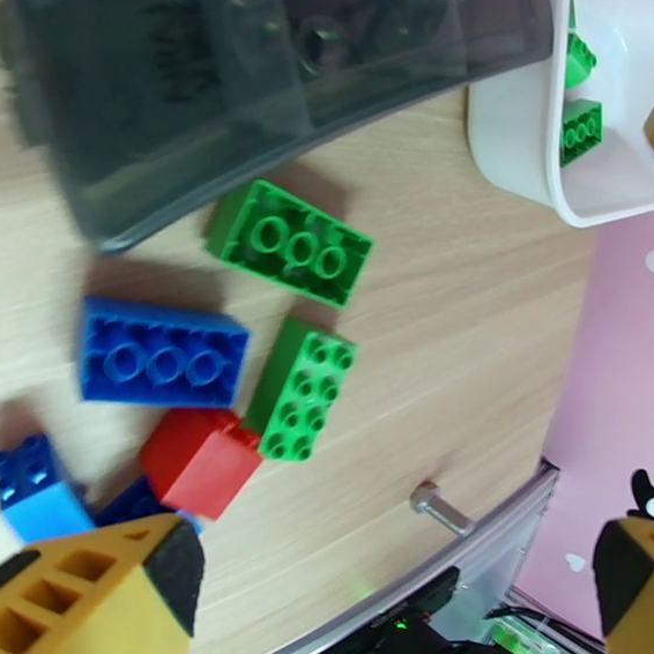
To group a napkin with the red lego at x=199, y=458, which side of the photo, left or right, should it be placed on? left
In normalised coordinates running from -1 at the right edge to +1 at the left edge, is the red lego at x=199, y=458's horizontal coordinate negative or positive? positive
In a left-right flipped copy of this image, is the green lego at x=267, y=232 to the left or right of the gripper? right
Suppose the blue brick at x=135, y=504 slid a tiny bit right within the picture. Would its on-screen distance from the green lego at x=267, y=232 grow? no
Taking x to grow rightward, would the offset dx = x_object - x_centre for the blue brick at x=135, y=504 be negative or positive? negative
